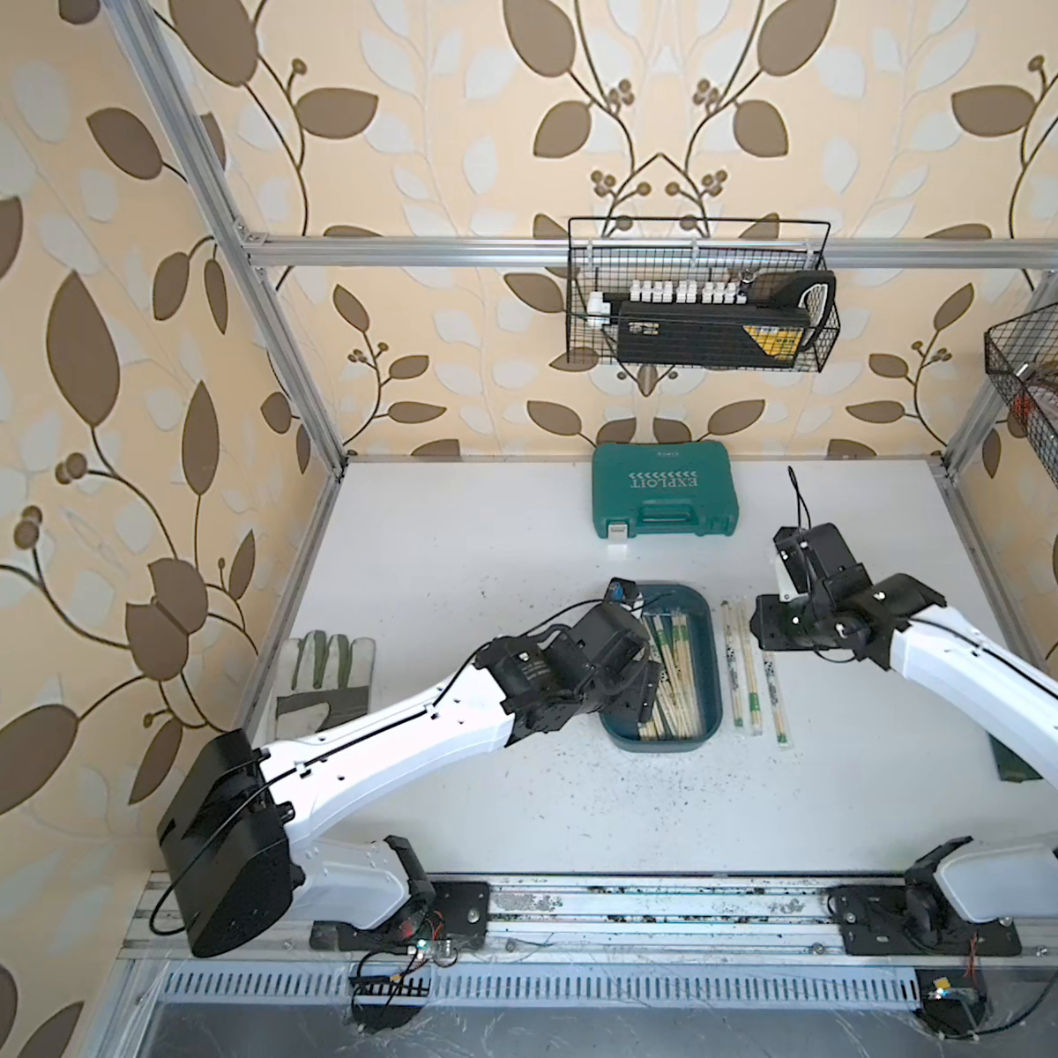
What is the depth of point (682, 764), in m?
0.874
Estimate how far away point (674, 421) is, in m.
1.201
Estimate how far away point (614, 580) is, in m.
0.733
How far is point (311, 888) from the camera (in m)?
0.496
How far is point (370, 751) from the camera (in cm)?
46.9
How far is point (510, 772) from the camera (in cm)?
86.7
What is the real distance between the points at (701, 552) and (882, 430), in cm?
43.0
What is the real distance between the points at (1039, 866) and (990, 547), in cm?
76.7
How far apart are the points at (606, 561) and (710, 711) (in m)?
0.321
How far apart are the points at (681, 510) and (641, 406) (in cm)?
20.9
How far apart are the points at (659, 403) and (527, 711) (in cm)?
74.3
